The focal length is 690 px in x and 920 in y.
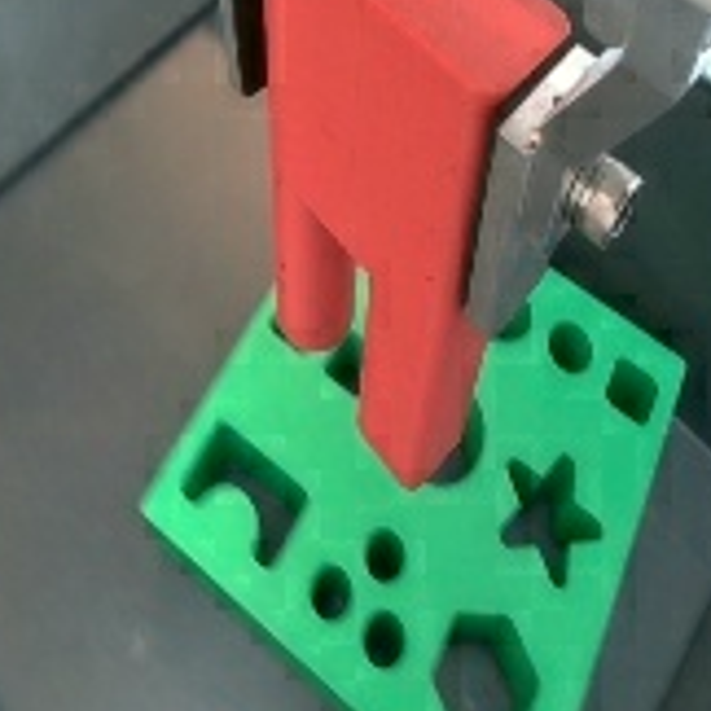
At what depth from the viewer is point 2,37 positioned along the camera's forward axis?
48.0 centimetres

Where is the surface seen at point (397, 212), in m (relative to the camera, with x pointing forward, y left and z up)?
(0.136, -0.008, 0.021)

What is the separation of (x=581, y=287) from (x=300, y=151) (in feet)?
1.167

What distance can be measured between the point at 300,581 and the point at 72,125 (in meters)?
0.330

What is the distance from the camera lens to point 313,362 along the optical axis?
40.2 centimetres

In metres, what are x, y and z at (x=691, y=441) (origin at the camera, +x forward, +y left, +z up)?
(0.450, -0.218, -0.041)

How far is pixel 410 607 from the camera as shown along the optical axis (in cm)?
35.7

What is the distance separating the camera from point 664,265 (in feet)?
1.379

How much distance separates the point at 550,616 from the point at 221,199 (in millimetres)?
306

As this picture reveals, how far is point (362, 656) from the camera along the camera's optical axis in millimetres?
348

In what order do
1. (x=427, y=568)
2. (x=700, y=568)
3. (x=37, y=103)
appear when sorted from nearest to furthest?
(x=427, y=568)
(x=700, y=568)
(x=37, y=103)

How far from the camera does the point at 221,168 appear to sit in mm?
508

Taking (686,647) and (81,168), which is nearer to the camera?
(686,647)

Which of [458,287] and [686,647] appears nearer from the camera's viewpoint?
[458,287]

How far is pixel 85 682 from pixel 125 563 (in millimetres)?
51

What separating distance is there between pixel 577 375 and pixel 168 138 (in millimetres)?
323

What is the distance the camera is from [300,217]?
0.167 meters

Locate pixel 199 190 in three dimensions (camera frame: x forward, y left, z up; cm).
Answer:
(50.0, 11.5, 9.2)

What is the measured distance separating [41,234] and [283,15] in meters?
0.405

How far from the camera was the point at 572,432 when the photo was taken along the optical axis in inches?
15.51

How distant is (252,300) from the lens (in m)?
0.470

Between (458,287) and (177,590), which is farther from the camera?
(177,590)

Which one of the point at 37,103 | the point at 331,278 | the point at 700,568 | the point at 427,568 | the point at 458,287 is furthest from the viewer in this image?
the point at 37,103
